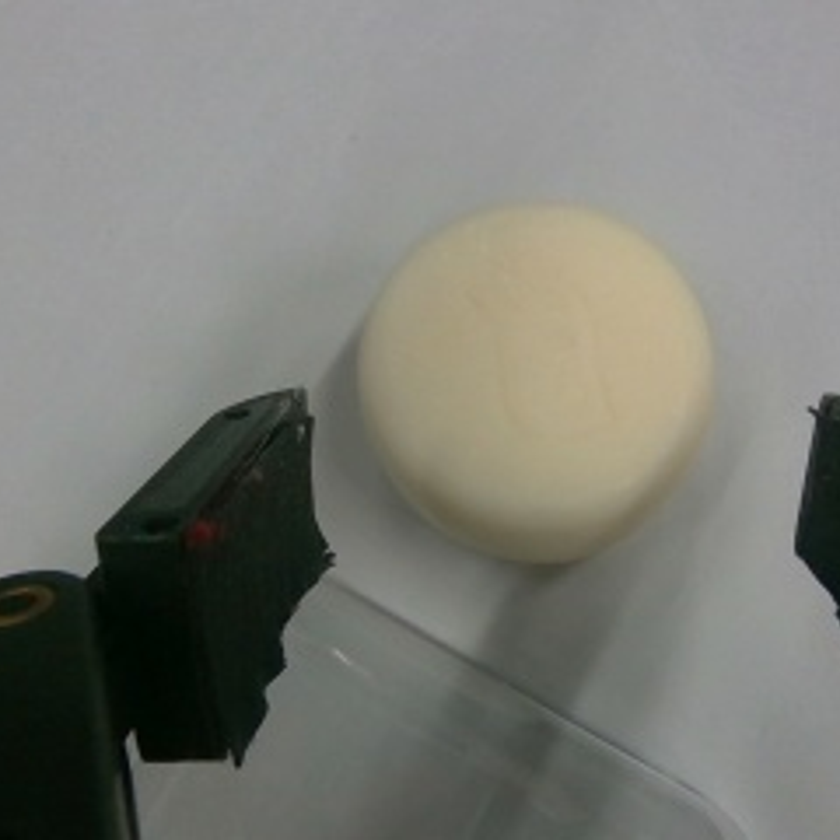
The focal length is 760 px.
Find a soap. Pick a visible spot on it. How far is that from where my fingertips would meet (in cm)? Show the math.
Where the fingertips would meet: pixel (559, 463), depth ≈ 11.2 cm
Soap: pixel (537, 376), depth ≈ 13.1 cm
Ahead = object depth - fingertip depth = 13.1 - 11.2 = 1.9 cm
Right of the fingertips ≈ -0.2 cm
Down from the fingertips ≈ -1.4 cm
Distance = √(ahead² + right² + down²) = √(1.9² + (-0.2)² + (-1.4)²) = 2.4 cm
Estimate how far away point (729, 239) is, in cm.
17.7
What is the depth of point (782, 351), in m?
0.169
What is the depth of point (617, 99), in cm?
19.0
